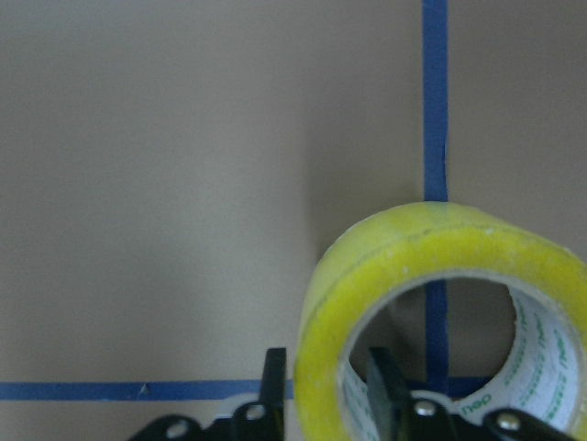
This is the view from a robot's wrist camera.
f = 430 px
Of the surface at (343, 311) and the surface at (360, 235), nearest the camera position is the surface at (343, 311).
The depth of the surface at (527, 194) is 0.179 meters.
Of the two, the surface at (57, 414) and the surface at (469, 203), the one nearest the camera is the surface at (469, 203).
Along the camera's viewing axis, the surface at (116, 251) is 0.200 meters out.
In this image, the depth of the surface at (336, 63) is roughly 0.178 meters.
